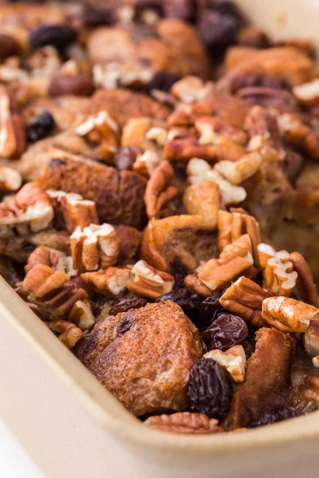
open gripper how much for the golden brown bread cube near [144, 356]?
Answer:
29 mm.
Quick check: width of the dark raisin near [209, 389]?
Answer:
11 mm.
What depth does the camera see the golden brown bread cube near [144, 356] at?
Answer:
196 mm.
